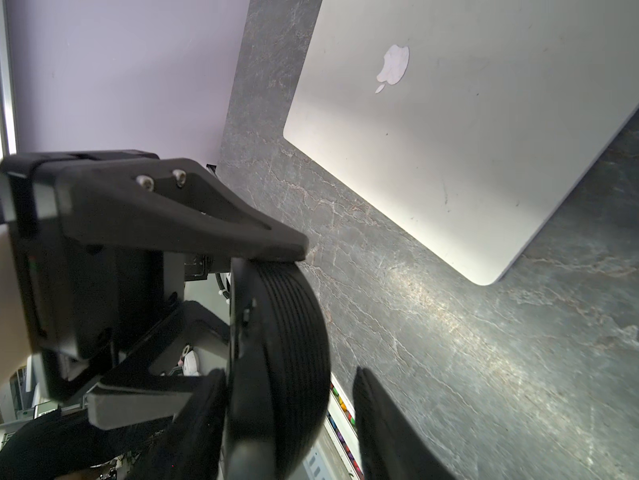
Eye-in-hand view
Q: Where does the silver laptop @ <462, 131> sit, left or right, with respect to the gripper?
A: Right
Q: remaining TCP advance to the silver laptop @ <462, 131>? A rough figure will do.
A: About 13 centimetres
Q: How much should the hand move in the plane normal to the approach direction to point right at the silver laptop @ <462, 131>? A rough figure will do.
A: Right by 12 centimetres; up by 6 centimetres
